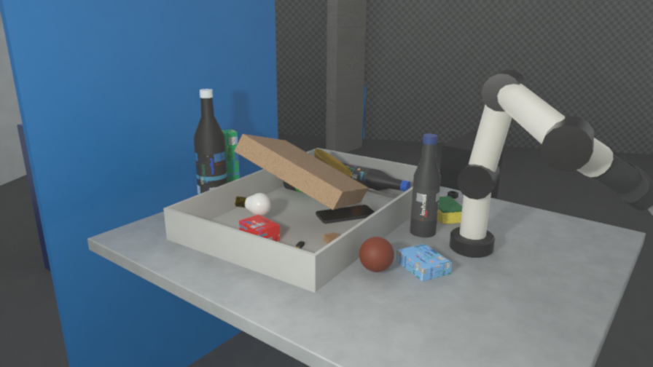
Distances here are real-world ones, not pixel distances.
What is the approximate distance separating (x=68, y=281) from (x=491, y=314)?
1048 millimetres

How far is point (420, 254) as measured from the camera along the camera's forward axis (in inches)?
40.29

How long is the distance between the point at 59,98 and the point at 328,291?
79.4 cm

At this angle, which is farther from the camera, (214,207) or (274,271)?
(214,207)

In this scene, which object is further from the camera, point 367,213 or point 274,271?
point 367,213

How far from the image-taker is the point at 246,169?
175.7 cm

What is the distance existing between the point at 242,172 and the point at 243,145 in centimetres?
68.3

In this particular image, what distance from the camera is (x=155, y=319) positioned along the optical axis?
5.167 ft

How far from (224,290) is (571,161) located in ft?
2.05

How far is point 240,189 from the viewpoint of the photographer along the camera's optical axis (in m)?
1.31

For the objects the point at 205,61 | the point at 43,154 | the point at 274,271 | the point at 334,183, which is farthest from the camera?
the point at 205,61

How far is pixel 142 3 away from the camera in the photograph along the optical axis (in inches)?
52.05

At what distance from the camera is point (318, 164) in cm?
119.3

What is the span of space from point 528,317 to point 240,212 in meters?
0.71

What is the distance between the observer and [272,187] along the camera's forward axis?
1.42 metres

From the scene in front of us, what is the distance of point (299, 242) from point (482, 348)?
45.8 centimetres

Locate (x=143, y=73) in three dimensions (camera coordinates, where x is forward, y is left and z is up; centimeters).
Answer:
(136.7, 48.9, 29.6)

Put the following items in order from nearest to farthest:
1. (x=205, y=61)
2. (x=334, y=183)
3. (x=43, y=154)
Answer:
(x=334, y=183)
(x=43, y=154)
(x=205, y=61)

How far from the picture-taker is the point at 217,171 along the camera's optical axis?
1.26 m

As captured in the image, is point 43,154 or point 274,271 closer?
point 274,271

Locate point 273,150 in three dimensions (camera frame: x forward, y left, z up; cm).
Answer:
(106.8, 11.0, 6.9)

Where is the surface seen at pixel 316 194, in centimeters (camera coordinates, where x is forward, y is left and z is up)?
(102.6, 2.0, -2.3)

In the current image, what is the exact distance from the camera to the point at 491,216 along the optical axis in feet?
4.19
